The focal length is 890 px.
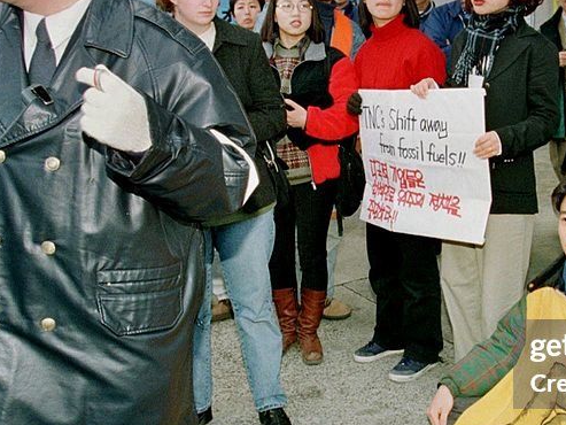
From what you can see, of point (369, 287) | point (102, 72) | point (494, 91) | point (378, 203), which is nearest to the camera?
point (102, 72)

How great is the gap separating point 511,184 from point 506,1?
31.3 inches

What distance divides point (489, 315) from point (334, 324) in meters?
1.56

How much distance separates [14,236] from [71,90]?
357mm

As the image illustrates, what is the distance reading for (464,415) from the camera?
296cm

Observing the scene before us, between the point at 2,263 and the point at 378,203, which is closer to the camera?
the point at 2,263

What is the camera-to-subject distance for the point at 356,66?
15.3 ft

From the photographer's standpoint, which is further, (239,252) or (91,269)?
(239,252)

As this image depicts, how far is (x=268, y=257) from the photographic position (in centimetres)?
388

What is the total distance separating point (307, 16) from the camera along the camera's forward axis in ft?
14.8

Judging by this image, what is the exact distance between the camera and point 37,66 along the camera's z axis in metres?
2.19

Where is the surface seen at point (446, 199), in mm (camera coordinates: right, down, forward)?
(748, -61, 4055)

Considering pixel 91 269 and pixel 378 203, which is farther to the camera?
pixel 378 203

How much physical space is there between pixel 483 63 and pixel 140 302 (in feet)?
7.59

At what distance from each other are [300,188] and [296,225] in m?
0.20

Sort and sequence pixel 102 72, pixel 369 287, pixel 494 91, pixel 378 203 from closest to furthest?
1. pixel 102 72
2. pixel 494 91
3. pixel 378 203
4. pixel 369 287

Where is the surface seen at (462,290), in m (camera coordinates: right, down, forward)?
(0.83, 0.36, 4.07)

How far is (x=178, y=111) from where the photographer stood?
2233 millimetres

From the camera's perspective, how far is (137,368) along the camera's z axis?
7.14 ft

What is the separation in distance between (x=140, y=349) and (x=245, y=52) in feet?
7.18

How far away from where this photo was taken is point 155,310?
2172mm

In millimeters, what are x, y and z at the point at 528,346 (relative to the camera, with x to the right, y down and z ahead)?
(830, 454, 2951)

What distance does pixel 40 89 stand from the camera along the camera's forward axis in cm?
210
